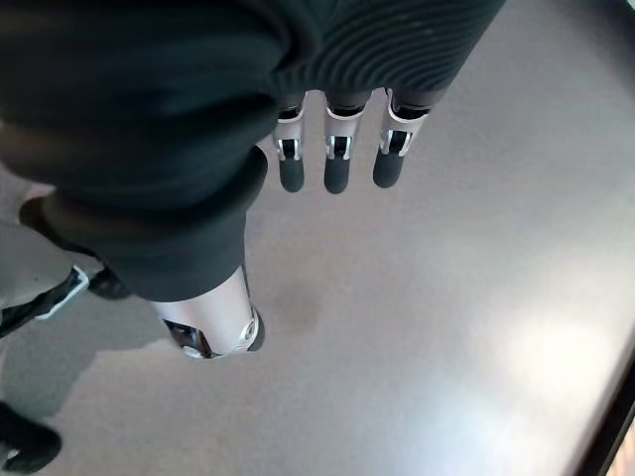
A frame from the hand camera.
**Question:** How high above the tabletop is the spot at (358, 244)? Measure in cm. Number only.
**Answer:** 0.0

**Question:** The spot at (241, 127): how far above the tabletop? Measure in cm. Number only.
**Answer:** 47.3

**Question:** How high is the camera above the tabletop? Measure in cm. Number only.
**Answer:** 54.4

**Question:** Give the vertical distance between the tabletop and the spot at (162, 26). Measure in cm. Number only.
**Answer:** 49.2

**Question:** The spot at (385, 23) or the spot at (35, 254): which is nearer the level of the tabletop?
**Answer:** spot at (35, 254)

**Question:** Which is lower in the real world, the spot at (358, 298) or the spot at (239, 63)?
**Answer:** spot at (358, 298)

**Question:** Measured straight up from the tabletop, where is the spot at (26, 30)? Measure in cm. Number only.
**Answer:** 49.1

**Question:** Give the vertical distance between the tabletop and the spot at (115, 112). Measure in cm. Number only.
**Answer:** 48.3

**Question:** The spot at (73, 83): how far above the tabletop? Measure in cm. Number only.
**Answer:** 48.7

